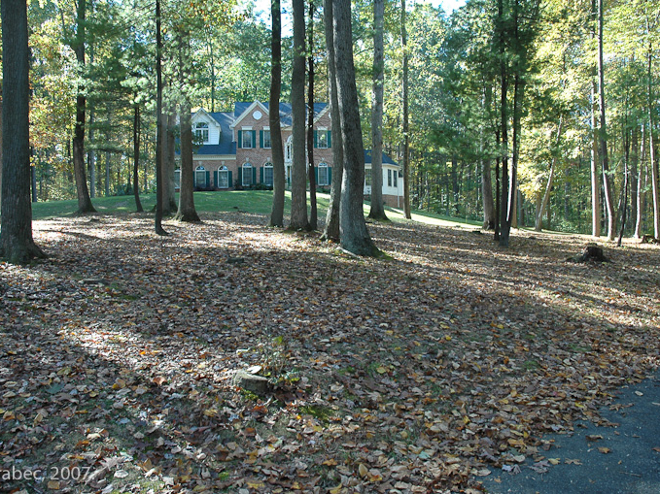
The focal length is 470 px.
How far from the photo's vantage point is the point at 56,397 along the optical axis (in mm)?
4489

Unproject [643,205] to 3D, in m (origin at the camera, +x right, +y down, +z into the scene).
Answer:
(24.69, -3.29, 37.07)

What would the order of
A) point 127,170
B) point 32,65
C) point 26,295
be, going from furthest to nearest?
point 127,170 → point 32,65 → point 26,295

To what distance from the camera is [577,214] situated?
155 ft

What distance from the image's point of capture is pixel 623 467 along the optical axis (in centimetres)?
415

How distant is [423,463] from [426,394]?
1334 mm

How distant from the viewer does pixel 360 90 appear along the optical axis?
80.6 ft

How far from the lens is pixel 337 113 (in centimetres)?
1290

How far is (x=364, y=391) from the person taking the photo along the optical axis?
5330mm

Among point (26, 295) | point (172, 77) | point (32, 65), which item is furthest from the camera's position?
point (32, 65)

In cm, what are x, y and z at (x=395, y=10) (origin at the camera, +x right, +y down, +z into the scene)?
(290, -1054, 2090)

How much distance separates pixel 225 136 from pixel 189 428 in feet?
120

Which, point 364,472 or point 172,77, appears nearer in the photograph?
point 364,472

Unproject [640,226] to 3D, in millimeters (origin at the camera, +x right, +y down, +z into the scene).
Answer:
(14739, -971, 22404)

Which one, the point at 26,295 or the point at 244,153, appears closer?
the point at 26,295

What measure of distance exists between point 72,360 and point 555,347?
21.7 ft

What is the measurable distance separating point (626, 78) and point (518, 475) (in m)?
17.3

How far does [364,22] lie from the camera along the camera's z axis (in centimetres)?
1525

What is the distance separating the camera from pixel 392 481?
12.7 feet

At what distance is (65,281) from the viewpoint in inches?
311

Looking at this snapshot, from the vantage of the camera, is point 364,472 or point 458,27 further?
point 458,27

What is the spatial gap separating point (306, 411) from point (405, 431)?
101 cm

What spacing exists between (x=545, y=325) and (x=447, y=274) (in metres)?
3.08
